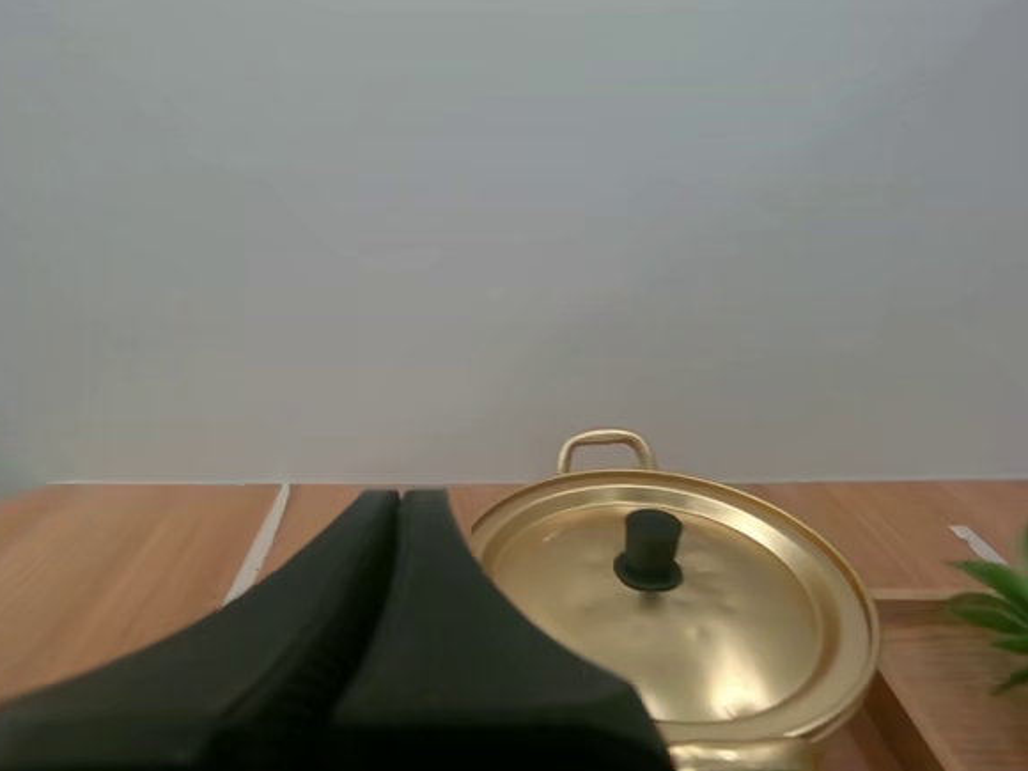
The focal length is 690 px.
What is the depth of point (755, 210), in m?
0.431
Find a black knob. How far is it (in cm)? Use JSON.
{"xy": [646, 566], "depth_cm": 27.7}
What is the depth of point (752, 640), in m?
0.255
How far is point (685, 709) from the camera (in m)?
0.229
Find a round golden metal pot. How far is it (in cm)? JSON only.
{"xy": [748, 660], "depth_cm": 24.6}
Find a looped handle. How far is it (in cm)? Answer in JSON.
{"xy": [603, 435], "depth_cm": 37.8}
